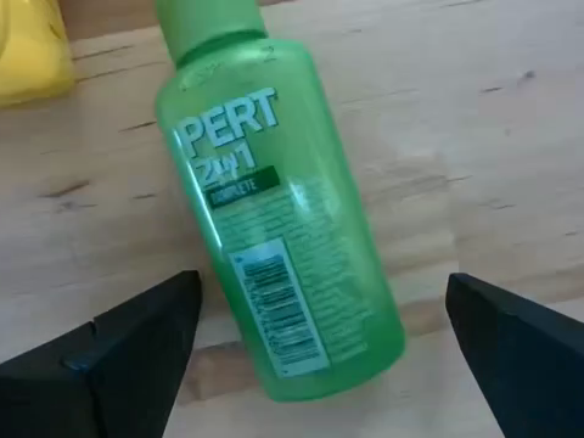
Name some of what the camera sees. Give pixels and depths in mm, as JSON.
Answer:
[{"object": "small bright green bottle", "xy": [281, 231], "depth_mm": 88}]

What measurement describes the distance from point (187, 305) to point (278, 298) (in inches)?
0.88

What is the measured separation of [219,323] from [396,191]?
65 mm

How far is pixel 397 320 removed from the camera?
0.10m

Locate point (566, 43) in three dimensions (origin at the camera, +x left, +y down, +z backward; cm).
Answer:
(-7.9, -5.1, -11.4)

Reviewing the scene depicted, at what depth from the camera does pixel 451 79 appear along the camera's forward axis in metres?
0.11

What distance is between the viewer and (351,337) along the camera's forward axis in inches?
3.61

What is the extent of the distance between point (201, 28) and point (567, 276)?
0.13 metres

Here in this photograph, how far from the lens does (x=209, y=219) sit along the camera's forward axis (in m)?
0.09

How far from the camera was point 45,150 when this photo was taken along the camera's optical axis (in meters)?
0.10

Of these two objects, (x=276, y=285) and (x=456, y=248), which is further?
(x=456, y=248)

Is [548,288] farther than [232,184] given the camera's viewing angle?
Yes

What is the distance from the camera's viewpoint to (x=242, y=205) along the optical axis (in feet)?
0.28

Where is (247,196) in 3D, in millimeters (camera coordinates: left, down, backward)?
(10, -5, -87)

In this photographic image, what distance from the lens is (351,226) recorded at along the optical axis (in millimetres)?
94

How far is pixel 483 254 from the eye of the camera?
0.12 metres

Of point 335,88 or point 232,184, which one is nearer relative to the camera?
point 232,184

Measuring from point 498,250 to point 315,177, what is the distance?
0.07m
